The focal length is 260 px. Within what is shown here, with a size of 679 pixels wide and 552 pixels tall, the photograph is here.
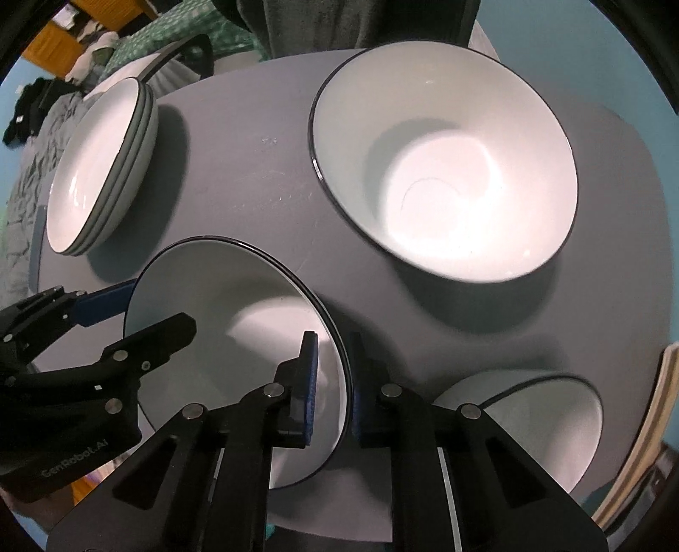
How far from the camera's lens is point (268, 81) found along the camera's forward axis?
16.1 cm

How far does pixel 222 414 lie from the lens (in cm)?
7.1

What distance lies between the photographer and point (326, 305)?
0.150 meters

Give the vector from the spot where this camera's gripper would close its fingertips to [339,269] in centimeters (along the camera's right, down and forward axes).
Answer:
(0.5, -3.9, 1.9)

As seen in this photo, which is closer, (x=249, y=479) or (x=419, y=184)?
(x=249, y=479)

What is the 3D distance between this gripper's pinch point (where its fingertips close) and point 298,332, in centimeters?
2.0

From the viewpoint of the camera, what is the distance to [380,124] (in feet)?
0.409

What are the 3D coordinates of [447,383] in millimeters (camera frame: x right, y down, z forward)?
(71, 65, 136)

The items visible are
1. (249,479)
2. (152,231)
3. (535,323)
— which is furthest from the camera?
(152,231)

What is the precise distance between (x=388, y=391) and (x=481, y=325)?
9.1cm

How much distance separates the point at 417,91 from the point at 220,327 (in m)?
0.175

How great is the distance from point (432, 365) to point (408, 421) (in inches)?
3.33

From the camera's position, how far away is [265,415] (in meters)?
0.067

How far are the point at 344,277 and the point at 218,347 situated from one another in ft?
0.281

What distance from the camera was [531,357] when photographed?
0.126m

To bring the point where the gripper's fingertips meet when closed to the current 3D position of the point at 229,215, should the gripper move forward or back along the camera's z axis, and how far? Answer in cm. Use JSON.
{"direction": "forward", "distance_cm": 3.1}

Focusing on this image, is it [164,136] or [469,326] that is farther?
[164,136]

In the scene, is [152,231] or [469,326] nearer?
[469,326]

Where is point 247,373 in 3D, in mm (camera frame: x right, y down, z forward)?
(-49, 59, 143)

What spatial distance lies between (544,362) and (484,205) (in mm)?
113

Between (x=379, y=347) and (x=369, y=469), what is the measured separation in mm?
88

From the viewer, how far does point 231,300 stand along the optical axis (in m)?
0.139

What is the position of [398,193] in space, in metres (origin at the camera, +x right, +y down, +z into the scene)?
(0.038, -0.045, 0.136)

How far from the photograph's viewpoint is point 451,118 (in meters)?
0.123

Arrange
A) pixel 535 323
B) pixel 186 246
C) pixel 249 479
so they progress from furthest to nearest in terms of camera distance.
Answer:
1. pixel 535 323
2. pixel 186 246
3. pixel 249 479

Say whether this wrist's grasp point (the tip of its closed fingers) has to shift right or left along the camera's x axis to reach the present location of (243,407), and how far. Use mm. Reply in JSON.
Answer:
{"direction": "left", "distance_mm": 27}

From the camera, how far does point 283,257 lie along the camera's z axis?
0.503 ft
